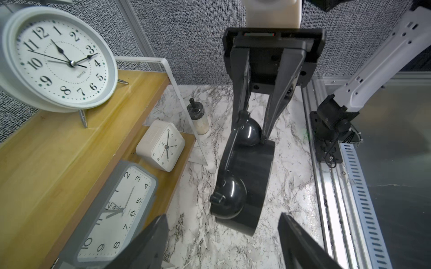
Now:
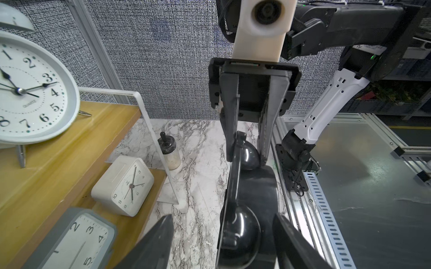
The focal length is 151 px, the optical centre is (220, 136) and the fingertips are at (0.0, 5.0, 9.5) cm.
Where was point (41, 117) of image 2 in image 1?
[91, 86]
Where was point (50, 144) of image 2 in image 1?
[101, 109]
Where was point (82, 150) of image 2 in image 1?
[124, 114]
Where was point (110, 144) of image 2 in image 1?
[144, 110]
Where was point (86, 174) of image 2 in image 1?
[129, 135]
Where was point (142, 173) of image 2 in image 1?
[175, 136]
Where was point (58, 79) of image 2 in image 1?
[98, 50]
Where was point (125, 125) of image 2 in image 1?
[156, 92]
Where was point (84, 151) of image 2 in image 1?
[126, 116]
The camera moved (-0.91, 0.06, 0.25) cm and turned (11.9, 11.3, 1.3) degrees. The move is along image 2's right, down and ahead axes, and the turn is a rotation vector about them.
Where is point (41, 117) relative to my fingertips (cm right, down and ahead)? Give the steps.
In image 1: (91, 86)
Lens distortion: small
With the camera's turn undone = (91, 86) rotated by (-11.9, -11.3, -1.3) degrees = (36, 116)
Disparity in x = 36 − 41 = -5 px, too small to triangulate
Estimated depth ≈ 17.4 cm
Right of the camera = (x − centre x) × depth ÷ focal length = (41 − 220) × 17.4 ÷ 151 = -20.6 cm
Down from the camera = (y − centre y) × depth ÷ focal length = (117 − 136) × 17.4 ÷ 151 = -2.2 cm
From the fingertips = (right, down, depth) − fingertips = (-20.6, -2.2, 17.4) − (0.0, 5.0, 9.5) = (-20.6, -7.2, 7.9) cm
Would closing now pinch that exact spot? no
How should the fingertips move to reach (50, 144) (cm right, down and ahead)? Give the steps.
In image 1: (101, 109)
Lens distortion: small
With the camera's turn undone = (101, 109) rotated by (-11.9, -11.3, -1.3) degrees = (45, 142)
Disparity in x = 45 − 50 = -5 px, too small to triangulate
Estimated depth ≈ 18.6 cm
Right of the camera ≈ -21.1 cm
Down from the camera ≈ 0.9 cm
From the fingertips = (right, down, depth) − fingertips = (-21.1, 0.9, 18.6) − (0.0, 5.0, 9.5) = (-21.1, -4.1, 9.1) cm
Would closing now pinch that exact spot? no
